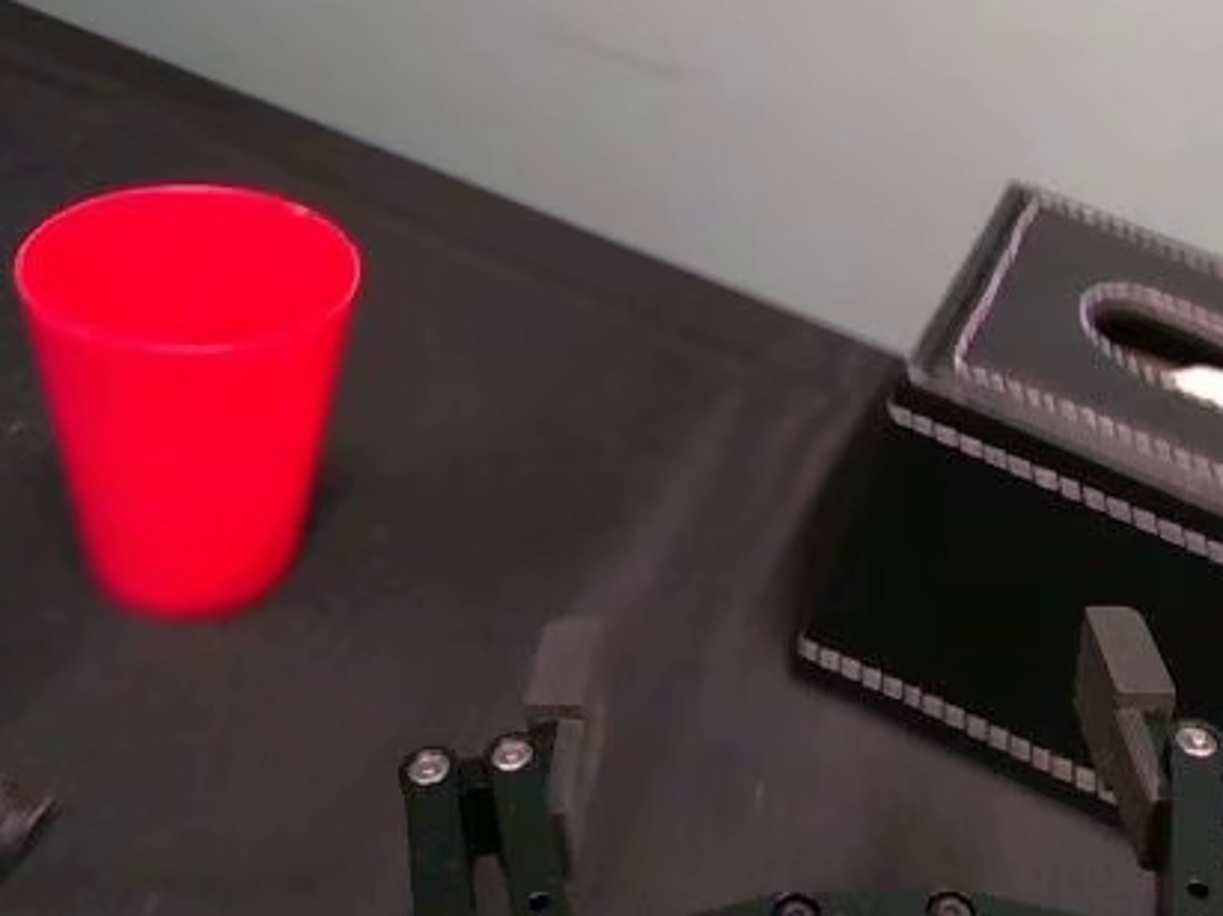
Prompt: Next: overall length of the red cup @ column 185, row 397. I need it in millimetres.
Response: 95mm

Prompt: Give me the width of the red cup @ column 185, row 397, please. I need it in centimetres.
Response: 5.7cm

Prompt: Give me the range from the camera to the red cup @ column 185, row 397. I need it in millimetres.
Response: 221mm

